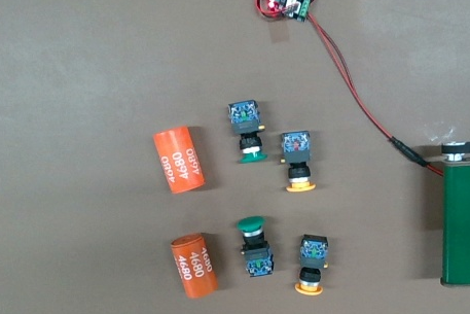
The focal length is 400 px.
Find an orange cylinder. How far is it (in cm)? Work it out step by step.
Location: (175, 147)
Endpoints: (169, 130), (189, 189)
Apparent span = sqrt((189 - 169)^2 + (189 - 130)^2) = 62 px
Real span: about 7.9 cm
Distance from the camera = focal length * real span / apparent span = 400 * 7.9 / 62 = 51.0 cm
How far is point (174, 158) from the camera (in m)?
0.506
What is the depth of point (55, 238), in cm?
58.2
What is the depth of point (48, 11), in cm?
51.6
